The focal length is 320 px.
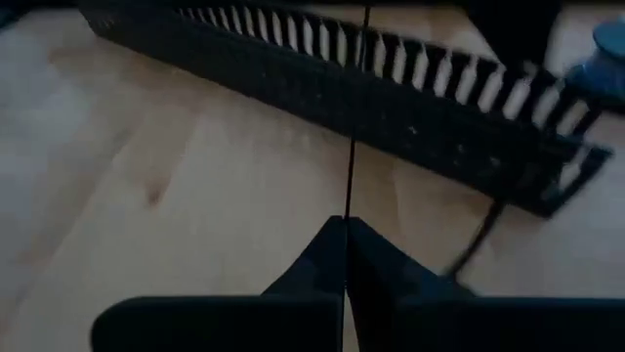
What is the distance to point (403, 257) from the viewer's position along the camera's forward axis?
76mm

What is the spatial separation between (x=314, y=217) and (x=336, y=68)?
0.083 metres

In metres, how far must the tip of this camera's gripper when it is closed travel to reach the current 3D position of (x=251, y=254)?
0.068

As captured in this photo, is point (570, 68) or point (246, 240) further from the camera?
point (570, 68)

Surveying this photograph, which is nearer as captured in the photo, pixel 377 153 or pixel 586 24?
pixel 377 153

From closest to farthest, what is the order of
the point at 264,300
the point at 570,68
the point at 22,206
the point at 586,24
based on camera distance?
the point at 264,300 → the point at 22,206 → the point at 570,68 → the point at 586,24

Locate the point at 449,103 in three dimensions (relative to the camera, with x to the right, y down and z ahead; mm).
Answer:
(66, -36, 155)

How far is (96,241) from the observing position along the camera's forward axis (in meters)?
0.168

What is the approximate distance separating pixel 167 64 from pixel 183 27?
53mm

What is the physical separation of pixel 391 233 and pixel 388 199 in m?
0.020

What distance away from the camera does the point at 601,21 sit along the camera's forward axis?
0.275 metres

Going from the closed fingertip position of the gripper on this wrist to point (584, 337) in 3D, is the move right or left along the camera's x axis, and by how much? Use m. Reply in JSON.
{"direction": "right", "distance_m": 0.020}

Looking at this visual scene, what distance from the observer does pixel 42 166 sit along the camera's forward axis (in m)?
0.204

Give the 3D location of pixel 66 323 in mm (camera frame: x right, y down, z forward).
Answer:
(-112, 65, 142)

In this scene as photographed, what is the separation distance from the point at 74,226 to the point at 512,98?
254mm

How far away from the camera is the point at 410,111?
0.169m

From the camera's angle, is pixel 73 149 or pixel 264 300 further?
pixel 73 149

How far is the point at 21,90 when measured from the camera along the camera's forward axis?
261 mm

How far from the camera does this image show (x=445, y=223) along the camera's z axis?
0.538 ft

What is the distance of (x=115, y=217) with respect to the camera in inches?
6.95

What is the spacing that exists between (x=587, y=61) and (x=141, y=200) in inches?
11.94

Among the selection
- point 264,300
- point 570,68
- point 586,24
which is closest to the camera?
point 264,300

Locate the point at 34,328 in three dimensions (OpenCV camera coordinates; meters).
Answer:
(-0.125, 0.067, 0.142)

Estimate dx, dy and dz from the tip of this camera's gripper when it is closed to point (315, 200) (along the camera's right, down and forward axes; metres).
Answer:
(-0.010, -0.006, 0.068)

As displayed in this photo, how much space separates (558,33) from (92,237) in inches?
14.69

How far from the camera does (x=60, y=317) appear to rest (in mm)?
144

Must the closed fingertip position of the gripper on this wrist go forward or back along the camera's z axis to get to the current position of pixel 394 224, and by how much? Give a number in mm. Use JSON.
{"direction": "forward", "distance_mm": 56}
